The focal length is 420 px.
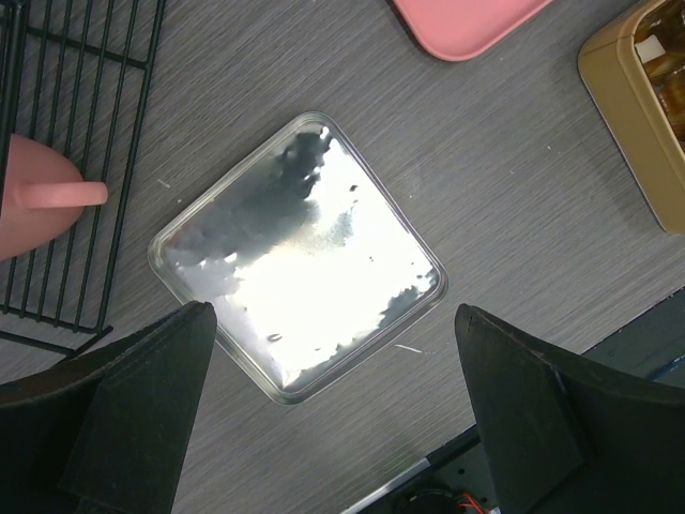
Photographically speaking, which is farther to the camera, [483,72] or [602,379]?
[483,72]

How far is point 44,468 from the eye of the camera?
2.53 inches

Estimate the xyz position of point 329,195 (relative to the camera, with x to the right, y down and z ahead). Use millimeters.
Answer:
(-11, -50, 333)

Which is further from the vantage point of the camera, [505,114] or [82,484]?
[505,114]

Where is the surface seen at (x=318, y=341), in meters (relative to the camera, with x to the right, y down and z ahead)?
(-0.021, 0.070, 0.361)

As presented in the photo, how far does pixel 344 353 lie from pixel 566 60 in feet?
0.960

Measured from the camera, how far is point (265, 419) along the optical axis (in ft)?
1.238

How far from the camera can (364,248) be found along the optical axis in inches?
13.53

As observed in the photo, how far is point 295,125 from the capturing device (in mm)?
319

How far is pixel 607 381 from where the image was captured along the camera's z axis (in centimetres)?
7.9

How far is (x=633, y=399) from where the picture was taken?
64 mm

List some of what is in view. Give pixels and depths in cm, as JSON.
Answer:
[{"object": "shiny square lid", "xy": [295, 257], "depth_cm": 34.4}]

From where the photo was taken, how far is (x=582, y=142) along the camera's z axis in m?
0.332

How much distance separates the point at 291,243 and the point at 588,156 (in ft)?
0.814

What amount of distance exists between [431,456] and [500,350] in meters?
0.328

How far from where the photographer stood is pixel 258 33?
0.307m

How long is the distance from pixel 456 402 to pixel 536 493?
12.04 inches
